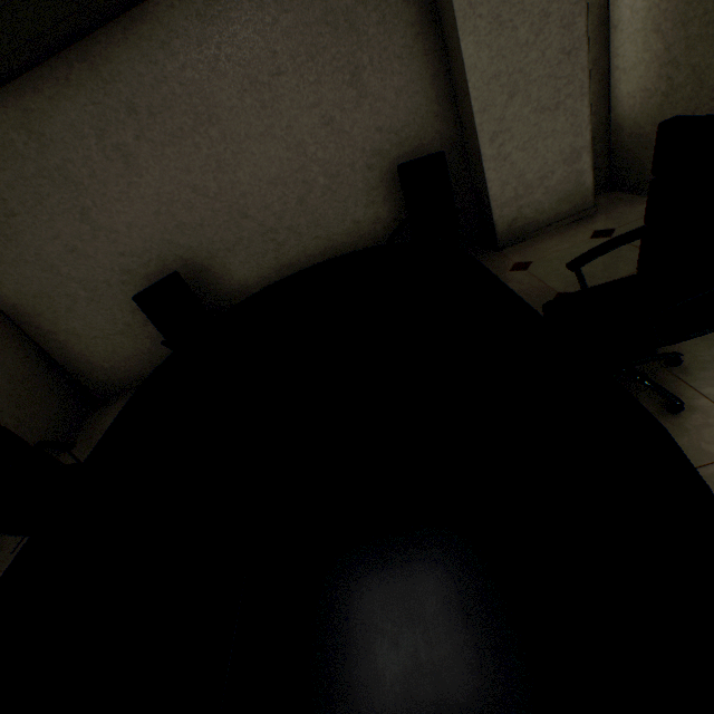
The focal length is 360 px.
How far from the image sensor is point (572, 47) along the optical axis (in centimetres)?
290

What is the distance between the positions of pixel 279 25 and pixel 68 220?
9.10 ft

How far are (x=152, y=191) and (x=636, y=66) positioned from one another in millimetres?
4535

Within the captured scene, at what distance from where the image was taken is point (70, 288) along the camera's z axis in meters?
4.04

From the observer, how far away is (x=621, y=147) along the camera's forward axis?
3.52 metres

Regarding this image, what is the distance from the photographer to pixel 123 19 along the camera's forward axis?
290 centimetres

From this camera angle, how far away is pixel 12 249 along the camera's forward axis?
3773 mm

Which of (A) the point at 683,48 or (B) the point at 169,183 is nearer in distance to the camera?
(A) the point at 683,48

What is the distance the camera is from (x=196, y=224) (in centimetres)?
378

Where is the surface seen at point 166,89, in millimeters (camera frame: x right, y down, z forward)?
(-1686, -2368, 3164)

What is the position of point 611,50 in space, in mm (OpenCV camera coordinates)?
(2291, -2753, 3209)

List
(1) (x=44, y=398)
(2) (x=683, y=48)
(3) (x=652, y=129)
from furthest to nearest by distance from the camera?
1. (1) (x=44, y=398)
2. (3) (x=652, y=129)
3. (2) (x=683, y=48)

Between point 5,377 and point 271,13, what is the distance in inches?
176

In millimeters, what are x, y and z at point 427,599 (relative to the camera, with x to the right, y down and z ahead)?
(166, 568, 835)

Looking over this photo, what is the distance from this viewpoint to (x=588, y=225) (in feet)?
11.3

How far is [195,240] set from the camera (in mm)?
3865

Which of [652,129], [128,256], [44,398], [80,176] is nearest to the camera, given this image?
[652,129]

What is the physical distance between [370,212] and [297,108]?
45.5 inches

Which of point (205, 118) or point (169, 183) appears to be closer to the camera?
point (205, 118)

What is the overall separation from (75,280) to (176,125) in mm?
2084

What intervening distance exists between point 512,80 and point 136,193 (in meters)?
3.63

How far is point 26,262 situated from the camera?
386 centimetres

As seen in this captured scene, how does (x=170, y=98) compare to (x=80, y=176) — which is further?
(x=80, y=176)
